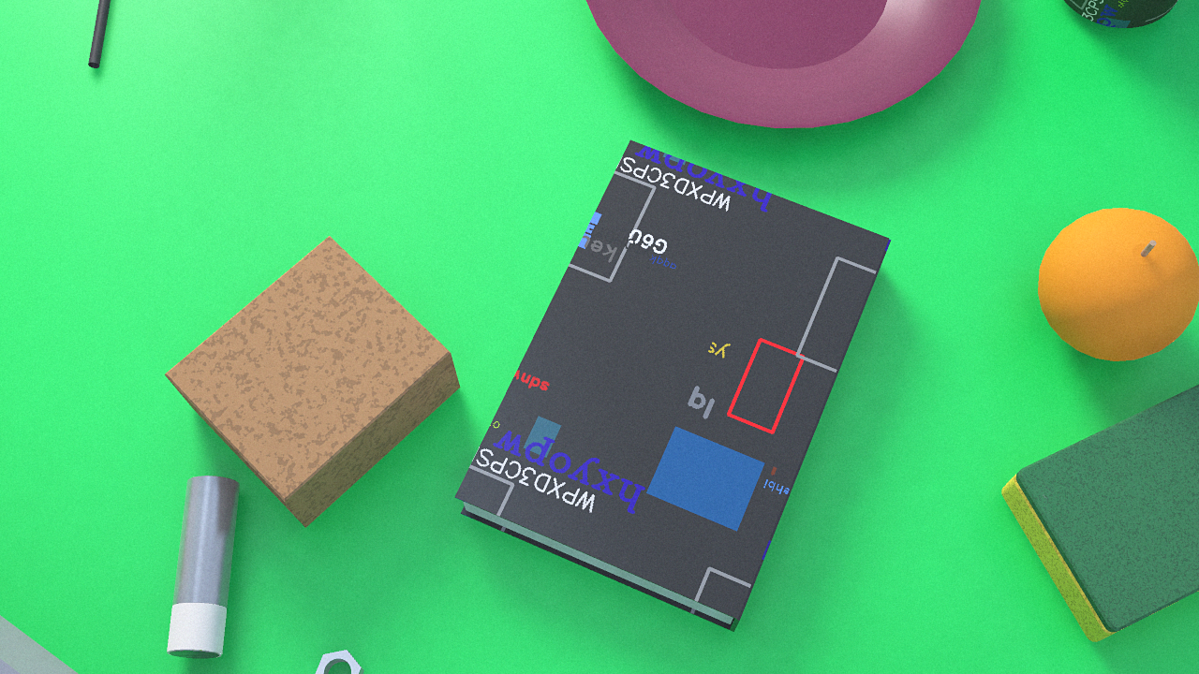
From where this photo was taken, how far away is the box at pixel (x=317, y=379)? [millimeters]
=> 551 mm
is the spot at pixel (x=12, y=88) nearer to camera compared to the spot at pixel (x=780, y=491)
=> no
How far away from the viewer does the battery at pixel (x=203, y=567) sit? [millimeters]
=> 544 mm
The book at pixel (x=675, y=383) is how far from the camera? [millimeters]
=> 567 mm
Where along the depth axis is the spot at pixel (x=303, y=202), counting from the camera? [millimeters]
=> 628 mm
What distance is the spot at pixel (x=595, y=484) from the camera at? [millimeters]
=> 551 mm
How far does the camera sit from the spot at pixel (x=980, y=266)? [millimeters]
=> 616 mm
